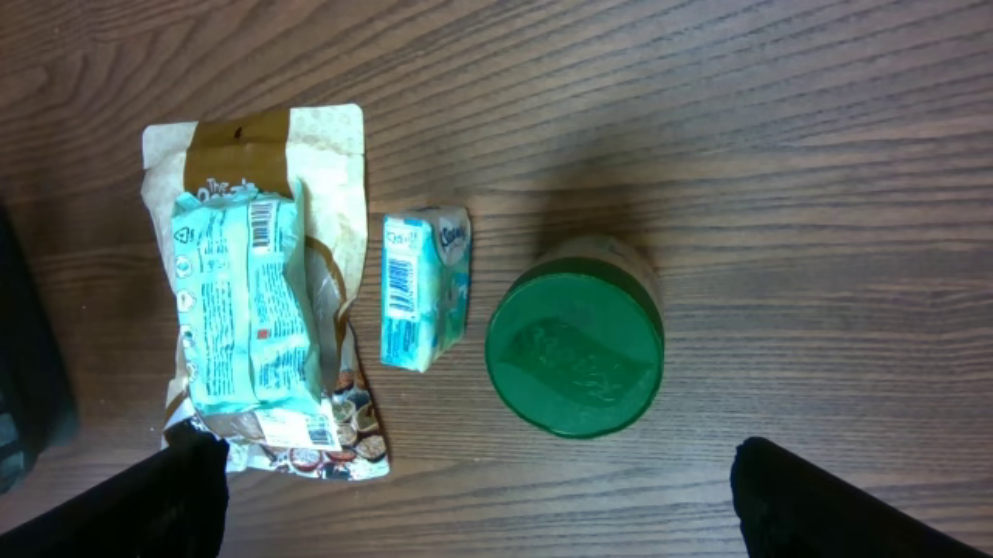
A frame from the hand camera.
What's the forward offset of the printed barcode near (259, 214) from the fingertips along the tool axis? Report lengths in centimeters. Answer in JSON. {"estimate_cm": 18.4}
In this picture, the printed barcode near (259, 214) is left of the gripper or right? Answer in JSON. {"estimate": "left"}
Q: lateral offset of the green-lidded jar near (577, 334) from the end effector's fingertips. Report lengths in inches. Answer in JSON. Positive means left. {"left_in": -1.2}
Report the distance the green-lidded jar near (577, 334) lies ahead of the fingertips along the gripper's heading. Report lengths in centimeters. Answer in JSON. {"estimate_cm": 8.3}
